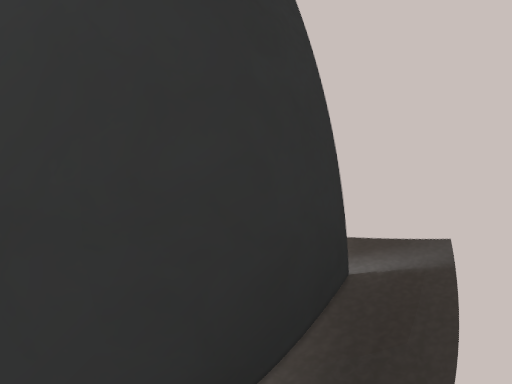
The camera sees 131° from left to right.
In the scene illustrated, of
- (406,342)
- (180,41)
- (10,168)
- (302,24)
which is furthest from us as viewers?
(302,24)

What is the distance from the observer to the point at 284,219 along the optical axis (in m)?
0.92

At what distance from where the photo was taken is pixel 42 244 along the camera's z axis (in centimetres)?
30.9

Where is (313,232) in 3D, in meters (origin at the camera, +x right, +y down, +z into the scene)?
(0.291, 0.205, 1.096)

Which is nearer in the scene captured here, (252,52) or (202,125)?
(202,125)

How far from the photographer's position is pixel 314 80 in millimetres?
1236

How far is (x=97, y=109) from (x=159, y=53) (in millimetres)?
256

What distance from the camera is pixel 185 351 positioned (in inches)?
21.07

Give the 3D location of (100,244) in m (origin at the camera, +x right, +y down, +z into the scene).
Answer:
(-0.353, 0.119, 0.413)

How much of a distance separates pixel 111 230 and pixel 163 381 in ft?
1.59

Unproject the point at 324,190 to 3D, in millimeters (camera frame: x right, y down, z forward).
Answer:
(382, -8, 1208)

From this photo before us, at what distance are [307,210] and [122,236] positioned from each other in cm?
82.5

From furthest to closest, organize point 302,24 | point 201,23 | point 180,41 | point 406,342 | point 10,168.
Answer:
point 302,24
point 406,342
point 201,23
point 180,41
point 10,168

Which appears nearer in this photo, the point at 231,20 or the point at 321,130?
the point at 231,20

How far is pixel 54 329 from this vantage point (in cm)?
28.8

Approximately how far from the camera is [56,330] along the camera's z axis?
29.1 cm

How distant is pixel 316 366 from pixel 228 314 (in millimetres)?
548

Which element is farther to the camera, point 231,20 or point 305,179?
point 305,179

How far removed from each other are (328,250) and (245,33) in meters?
1.21

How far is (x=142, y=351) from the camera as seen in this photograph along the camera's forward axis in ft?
1.45

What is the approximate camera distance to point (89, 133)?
1.315 ft

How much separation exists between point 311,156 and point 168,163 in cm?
77.0

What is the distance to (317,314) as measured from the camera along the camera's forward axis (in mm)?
1129
